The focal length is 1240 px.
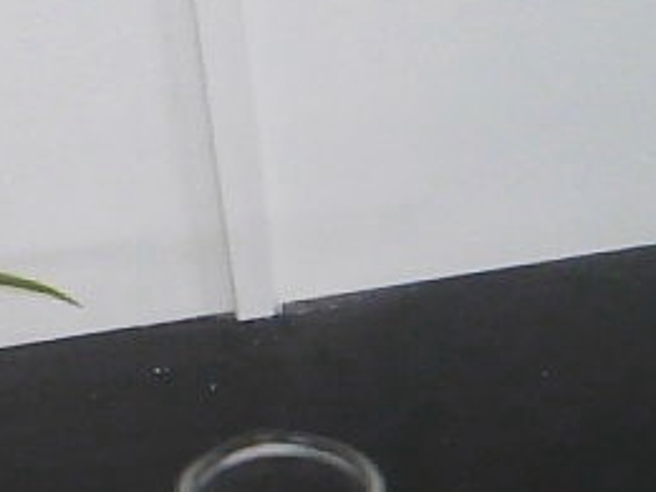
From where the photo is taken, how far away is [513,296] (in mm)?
799

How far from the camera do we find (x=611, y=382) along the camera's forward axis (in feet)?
2.31

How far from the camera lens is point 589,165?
0.81 metres

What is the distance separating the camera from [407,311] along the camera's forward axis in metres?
0.79

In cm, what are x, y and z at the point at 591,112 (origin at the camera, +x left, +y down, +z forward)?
(-16.5, -8.3, 79.8)

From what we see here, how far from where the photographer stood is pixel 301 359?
0.75m

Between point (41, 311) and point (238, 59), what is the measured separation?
207mm

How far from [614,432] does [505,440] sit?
0.185 feet

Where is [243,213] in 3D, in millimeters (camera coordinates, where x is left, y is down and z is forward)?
(53, -20, 781)

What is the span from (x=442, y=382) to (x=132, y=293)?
8.38 inches

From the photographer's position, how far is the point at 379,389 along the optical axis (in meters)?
0.72

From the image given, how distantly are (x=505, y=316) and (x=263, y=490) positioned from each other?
0.69 m

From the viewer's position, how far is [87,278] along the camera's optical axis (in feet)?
2.58

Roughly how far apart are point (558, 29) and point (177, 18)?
23.0cm

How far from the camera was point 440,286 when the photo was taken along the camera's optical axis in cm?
81.7

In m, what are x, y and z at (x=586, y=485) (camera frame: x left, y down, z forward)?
(-0.129, 0.120, 0.625)

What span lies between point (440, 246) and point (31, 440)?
29.3cm

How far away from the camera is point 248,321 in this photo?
801 mm
